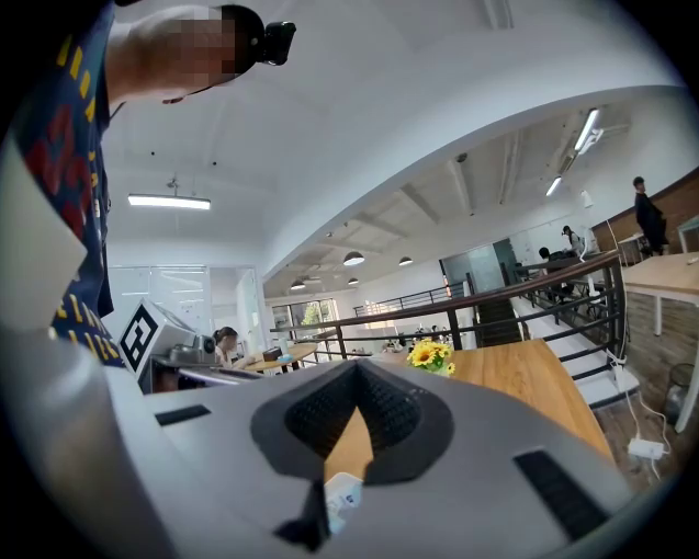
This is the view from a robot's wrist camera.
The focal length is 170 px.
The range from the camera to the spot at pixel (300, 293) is 5.98 metres.
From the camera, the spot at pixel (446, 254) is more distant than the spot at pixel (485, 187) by 1.84 metres.
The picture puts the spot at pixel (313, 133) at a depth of 1.90 metres.
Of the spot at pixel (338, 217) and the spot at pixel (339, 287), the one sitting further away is the spot at pixel (339, 287).
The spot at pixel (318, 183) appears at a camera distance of 2.05 metres.
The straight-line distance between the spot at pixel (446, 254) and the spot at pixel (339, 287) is 4.07 metres.
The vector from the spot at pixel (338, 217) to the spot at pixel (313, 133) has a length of 1.48 metres.
